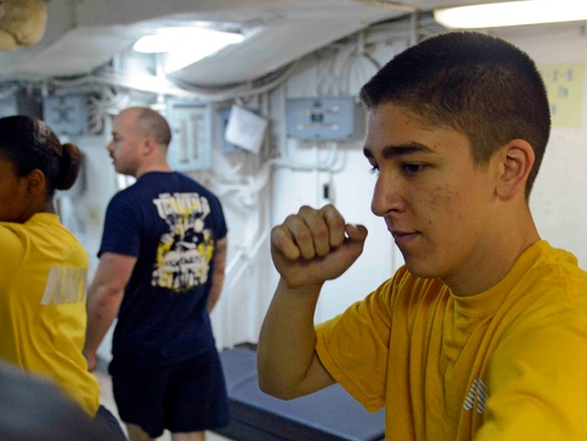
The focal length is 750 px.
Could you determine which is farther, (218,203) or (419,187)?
(218,203)

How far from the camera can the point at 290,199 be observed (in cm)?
555

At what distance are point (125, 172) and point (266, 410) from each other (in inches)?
63.5

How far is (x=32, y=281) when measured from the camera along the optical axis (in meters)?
2.11

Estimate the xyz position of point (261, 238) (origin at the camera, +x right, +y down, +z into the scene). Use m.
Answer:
(-0.24, 0.14, 5.68)

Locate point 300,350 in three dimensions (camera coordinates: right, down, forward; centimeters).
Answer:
(1, 26, 152)

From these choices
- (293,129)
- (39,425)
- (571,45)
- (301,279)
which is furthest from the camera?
(293,129)

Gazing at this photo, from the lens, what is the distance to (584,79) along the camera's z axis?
402cm

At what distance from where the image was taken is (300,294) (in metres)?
1.46

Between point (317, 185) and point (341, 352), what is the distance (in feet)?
12.6

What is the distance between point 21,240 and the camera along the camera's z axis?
211cm

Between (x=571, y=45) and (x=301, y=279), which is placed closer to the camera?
(x=301, y=279)

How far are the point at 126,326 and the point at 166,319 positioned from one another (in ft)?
0.57

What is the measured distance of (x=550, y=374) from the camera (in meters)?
0.85

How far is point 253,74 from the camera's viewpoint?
5.33 meters

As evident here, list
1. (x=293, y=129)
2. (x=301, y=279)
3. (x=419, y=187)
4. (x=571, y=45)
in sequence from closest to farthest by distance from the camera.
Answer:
(x=419, y=187) < (x=301, y=279) < (x=571, y=45) < (x=293, y=129)

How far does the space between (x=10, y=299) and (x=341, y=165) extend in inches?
132

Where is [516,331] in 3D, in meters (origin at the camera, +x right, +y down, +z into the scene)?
(0.30, 0.15, 1.02)

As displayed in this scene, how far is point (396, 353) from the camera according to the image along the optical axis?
1.44 meters

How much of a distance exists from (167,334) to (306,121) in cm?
237

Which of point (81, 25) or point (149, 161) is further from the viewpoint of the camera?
point (81, 25)

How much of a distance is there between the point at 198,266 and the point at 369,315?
6.05 feet

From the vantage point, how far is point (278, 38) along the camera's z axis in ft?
15.3
